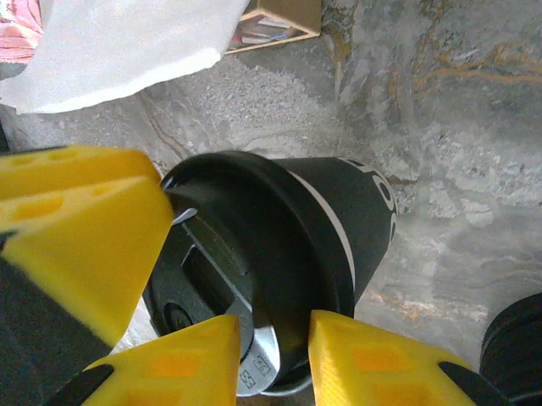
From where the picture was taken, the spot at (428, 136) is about 16.9 centimetres away.
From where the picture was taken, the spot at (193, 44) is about 13.8 centimetres away.
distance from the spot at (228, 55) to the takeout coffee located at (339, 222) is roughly 17.3 centimetres
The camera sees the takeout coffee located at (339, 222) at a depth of 10.8 centimetres.
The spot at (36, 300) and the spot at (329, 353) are 6.1 centimetres apart.
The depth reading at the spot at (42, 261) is 6.6 centimetres.
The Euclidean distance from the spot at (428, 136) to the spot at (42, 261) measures 16.9 centimetres.
